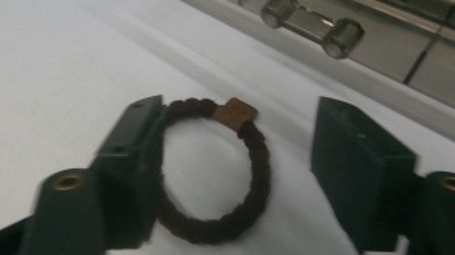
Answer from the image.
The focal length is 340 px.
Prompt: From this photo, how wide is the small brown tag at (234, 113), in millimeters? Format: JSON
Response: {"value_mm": 14}

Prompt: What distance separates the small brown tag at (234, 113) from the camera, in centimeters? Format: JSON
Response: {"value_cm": 15.1}

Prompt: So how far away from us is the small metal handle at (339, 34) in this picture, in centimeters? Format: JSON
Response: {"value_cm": 10.9}

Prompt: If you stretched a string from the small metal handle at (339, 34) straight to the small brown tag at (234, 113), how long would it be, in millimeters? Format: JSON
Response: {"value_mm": 58}

